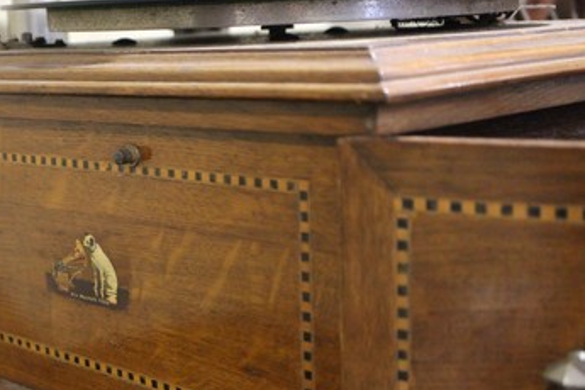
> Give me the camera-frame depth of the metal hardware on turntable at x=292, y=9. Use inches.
It's about 31.2 in away.
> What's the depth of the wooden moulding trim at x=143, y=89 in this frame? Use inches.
29.4 in.
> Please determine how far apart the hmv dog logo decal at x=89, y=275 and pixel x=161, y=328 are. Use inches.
Close to 2.2 in.
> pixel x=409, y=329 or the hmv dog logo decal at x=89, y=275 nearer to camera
Going with pixel x=409, y=329.
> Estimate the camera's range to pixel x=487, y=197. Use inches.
25.6 in or so.
